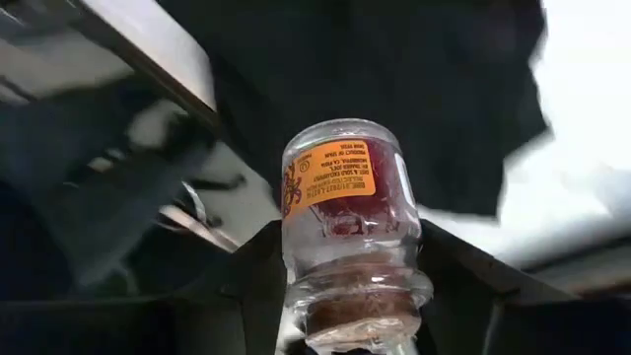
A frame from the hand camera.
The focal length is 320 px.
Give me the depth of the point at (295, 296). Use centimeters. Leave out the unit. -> 7.9
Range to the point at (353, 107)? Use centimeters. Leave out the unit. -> 16.5
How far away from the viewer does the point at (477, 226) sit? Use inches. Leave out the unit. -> 10.3
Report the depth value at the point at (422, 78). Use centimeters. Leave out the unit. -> 15.6
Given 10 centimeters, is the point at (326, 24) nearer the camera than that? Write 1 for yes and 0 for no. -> 0
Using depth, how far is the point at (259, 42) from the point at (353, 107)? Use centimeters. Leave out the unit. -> 5.8
